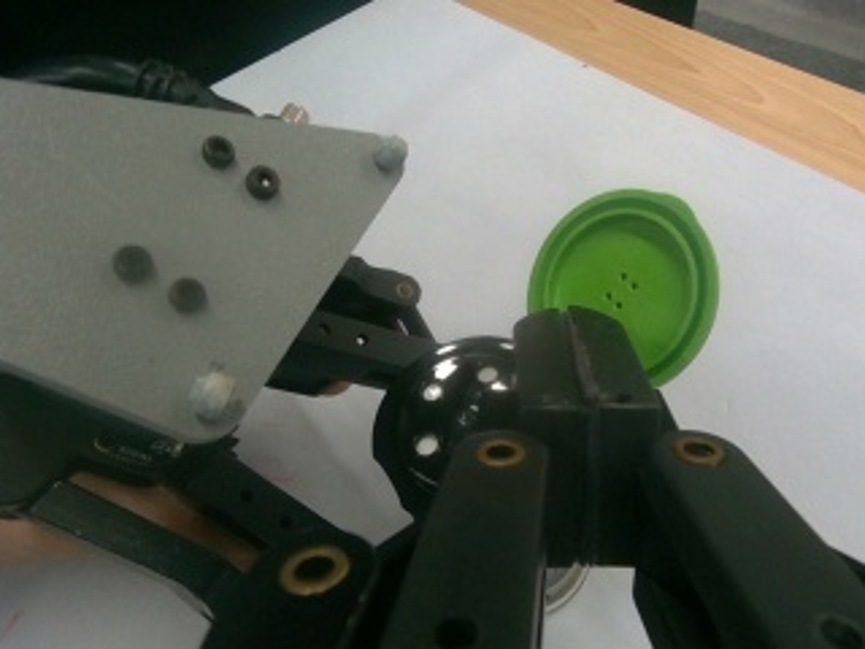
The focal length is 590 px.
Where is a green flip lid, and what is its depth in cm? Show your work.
Location: (625, 277)
Endpoints: (556, 226), (714, 319)
Size in the image = sqrt((714 - 556)**2 + (319 - 226)**2) = 183 px
Physical size ~ 3.7 cm
Distance from the camera = focal length * physical size / size in the image = 590 * 3.7 / 183 = 11.9 cm
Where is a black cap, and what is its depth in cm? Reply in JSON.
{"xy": [444, 406], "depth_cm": 11.6}
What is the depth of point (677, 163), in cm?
30.0
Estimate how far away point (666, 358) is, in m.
0.111
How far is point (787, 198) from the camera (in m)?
0.276
